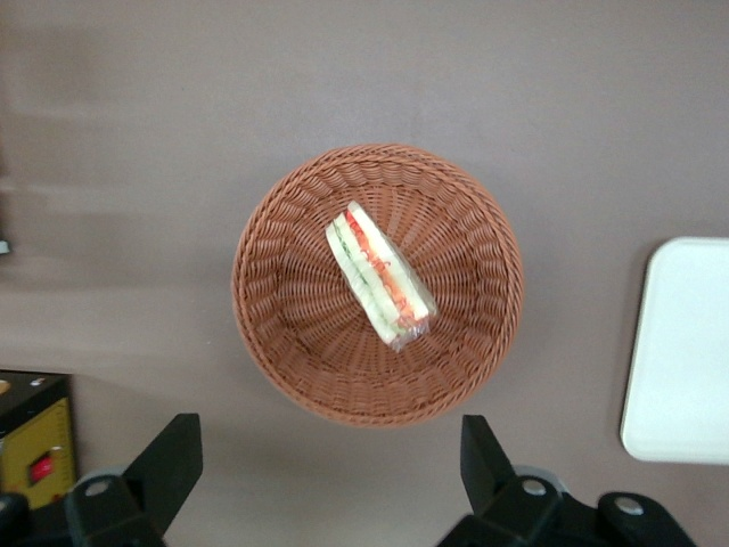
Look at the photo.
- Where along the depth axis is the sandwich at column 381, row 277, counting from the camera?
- 0.394 metres from the camera.
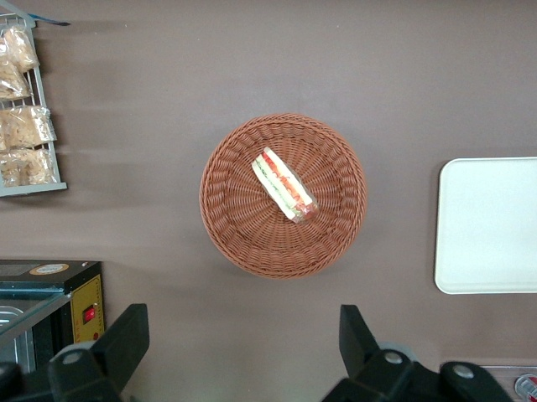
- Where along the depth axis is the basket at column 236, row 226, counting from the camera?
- 0.622 metres from the camera.
